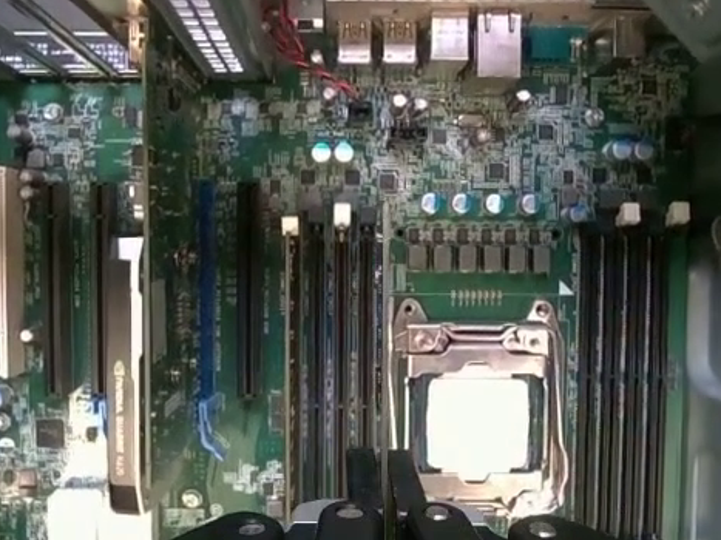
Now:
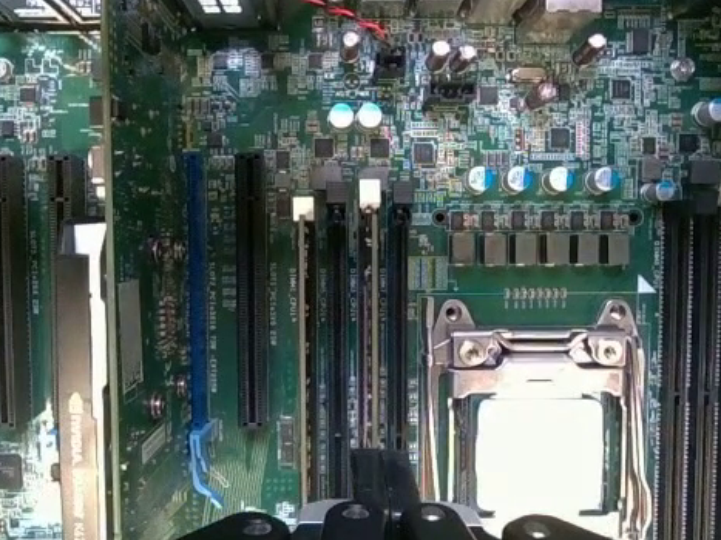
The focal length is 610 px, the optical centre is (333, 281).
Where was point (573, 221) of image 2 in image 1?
[507, 237]
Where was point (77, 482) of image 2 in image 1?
[119, 426]
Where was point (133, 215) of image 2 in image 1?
[161, 231]
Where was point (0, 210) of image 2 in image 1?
[52, 224]
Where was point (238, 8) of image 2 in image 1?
[240, 68]
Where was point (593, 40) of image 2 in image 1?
[520, 95]
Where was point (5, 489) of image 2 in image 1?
[50, 447]
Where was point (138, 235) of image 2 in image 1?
[164, 246]
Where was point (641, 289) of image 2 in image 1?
[562, 292]
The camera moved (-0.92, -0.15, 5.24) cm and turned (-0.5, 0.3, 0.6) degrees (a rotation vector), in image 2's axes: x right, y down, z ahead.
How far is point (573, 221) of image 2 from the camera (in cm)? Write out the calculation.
Match in image 1: (507, 237)
Lens distortion: small
With the camera's turn undone = (507, 237) rotated by (0.5, -0.3, -0.6) degrees = (503, 230)
Disparity in x = 503 - 573 = -70 px
Pixels from centre = 503 - 333 = 170 px
Depth = (focal length * move right - pixels from centre * move ahead) / disparity = (610 * (-0.92) - 170 * 5.24) / (-70) = (-561.2 - 890.8) / (-70) = -1452 / (-70) = 20.7 cm
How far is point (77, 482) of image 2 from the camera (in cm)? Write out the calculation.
Match in image 1: (119, 426)
Lens distortion: small
With the camera's turn undone = (119, 426) rotated by (0.5, -0.3, -0.6) degrees = (117, 423)
Disparity in y = 423 - 482 = -59 px
Pixels from centre = 423 - 281 = 142 px
Depth = (focal length * move down - pixels from centre * move ahead) / disparity = (610 * (-0.15) - 142 * 5.24) / (-59) = (-91.5 - 744.08) / (-59) = -835.58 / (-59) = 14.2 cm
